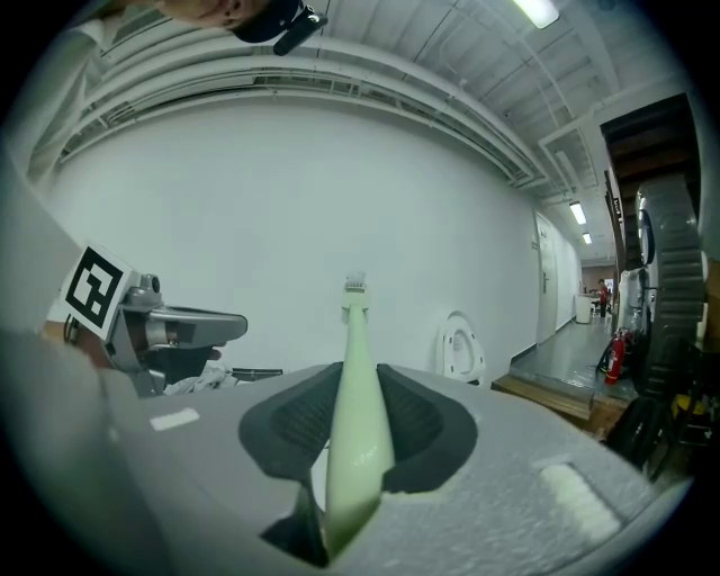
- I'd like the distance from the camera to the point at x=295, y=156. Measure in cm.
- 83.9cm
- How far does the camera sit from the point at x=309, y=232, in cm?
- 85.7cm
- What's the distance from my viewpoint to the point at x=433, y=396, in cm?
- 6.3cm
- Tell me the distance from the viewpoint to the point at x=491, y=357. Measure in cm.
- 130.5cm
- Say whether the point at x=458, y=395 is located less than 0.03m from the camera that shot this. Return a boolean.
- false
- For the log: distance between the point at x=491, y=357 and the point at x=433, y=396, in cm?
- 185.0cm
